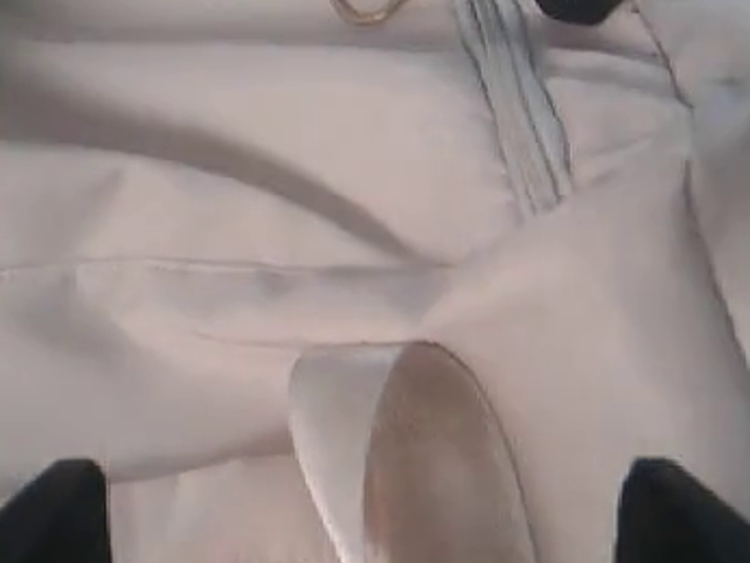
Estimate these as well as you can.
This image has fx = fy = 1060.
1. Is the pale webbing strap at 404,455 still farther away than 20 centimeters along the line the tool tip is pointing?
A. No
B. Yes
A
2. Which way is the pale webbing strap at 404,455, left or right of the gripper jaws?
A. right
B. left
A
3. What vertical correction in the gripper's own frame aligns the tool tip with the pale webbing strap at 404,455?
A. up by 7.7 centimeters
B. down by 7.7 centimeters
B
